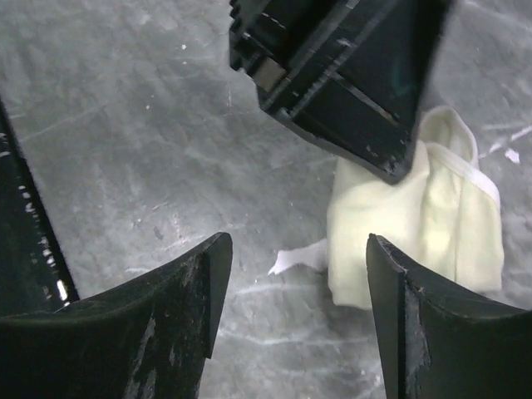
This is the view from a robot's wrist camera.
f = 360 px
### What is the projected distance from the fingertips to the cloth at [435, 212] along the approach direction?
3 cm

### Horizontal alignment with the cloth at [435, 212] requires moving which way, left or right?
right

